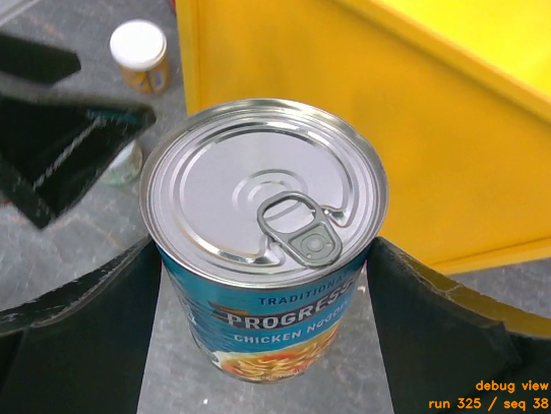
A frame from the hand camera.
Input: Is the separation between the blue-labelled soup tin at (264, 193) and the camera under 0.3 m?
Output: yes
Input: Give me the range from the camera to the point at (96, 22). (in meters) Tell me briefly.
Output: Approximately 0.556 m.
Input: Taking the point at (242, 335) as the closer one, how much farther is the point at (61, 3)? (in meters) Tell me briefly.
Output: The point at (61, 3) is farther by 0.413 m.
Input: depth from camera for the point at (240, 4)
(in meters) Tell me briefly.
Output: Depth: 0.253 m.
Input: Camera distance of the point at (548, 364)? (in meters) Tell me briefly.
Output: 0.053 m from the camera.
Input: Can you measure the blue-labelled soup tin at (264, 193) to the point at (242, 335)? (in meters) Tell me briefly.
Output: I get 0.052 m.
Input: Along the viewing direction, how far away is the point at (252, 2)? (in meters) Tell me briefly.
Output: It's about 0.246 m away.
